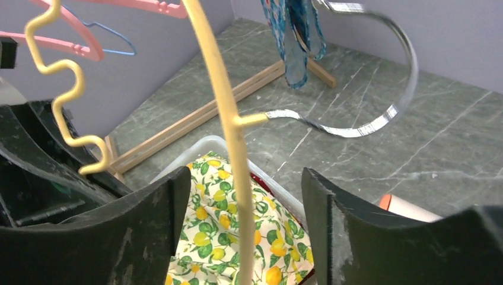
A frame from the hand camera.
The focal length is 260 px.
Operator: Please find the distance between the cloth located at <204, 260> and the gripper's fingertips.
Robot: 286 mm
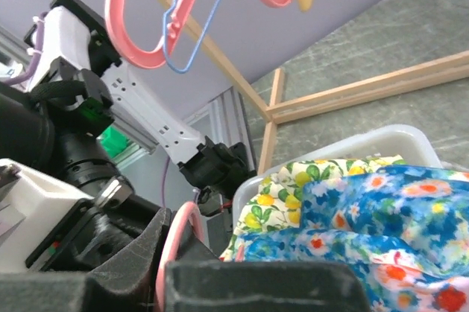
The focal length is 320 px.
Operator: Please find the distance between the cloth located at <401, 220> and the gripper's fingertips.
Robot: 246 mm
